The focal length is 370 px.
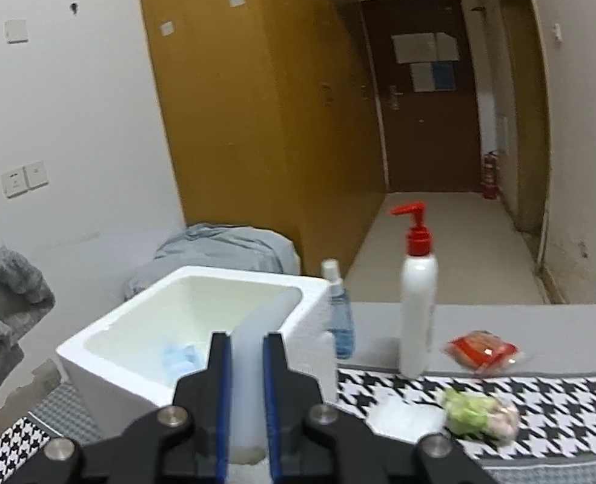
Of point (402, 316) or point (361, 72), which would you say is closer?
point (402, 316)

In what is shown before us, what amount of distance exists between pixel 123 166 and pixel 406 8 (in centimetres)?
320.8

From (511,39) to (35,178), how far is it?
9.420 ft

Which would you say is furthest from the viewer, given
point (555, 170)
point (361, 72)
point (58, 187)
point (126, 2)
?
point (361, 72)

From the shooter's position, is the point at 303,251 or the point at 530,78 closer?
the point at 303,251

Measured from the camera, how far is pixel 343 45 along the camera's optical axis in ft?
7.908

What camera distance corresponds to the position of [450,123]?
3.389m

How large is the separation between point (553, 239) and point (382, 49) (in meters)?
2.581

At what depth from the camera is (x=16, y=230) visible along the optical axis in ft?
3.028

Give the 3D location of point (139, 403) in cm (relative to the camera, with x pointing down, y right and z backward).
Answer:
(10.3, -9.8, -20.3)

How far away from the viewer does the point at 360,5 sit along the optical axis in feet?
10.497

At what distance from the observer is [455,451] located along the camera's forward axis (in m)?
0.065

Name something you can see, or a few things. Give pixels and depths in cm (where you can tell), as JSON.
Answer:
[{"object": "houndstooth table cover", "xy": [564, 404]}, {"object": "small green-and-pink soft toy", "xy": [480, 414], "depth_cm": 29.3}, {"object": "white foam strip", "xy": [248, 386], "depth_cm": 10.5}, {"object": "pump bottle", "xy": [418, 307], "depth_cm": 36.7}, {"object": "red packet", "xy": [484, 349], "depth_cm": 38.8}, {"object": "white foam box", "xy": [99, 356]}]

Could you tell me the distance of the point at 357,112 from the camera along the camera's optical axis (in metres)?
2.672

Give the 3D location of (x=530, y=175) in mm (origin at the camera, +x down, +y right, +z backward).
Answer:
(-488, 1742, -2326)

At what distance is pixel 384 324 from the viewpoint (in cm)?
51.4

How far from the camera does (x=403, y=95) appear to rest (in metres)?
3.448

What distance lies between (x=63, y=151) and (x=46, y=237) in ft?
1.023
